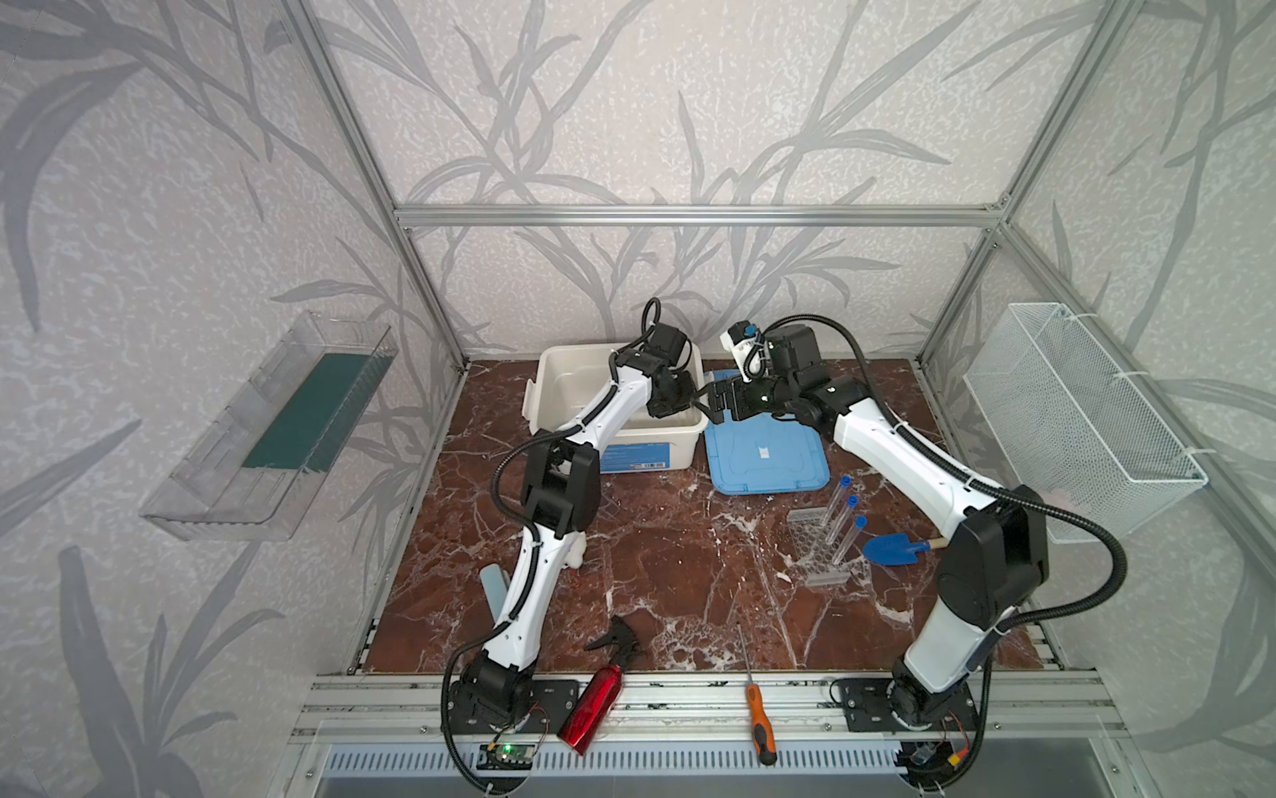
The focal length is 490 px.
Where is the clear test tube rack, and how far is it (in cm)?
(811, 552), 91.6 cm
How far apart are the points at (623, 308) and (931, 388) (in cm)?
80.0
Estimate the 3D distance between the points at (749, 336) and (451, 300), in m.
0.756
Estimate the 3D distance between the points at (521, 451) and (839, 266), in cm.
83.2
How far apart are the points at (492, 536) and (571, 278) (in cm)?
57.3
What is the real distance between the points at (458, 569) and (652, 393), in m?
0.492
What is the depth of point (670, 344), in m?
0.859
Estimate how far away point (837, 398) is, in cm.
60.9
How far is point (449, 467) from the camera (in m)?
1.037
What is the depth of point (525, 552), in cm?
65.8
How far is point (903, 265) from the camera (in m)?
1.088
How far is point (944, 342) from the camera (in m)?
1.203
